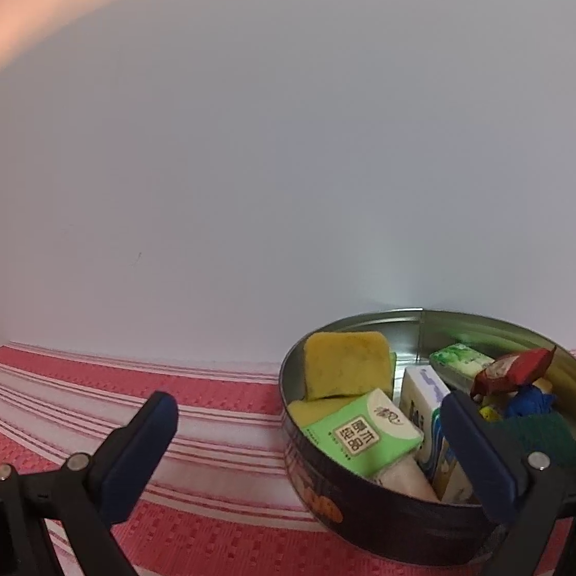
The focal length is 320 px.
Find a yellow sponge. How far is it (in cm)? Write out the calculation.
Location: (346, 369)
Edges: (303, 367), (392, 360)
Span in the image = sqrt((392 - 303)^2 + (367 - 360)^2) = 89 px
Actual span: about 8.1 cm
Distance from the camera = focal length * actual span / span in the image = 320 * 8.1 / 89 = 29.1 cm
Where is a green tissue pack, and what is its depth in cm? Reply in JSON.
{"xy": [364, 434], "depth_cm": 20.5}
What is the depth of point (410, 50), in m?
0.24
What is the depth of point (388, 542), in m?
0.15
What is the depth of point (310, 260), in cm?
34.7
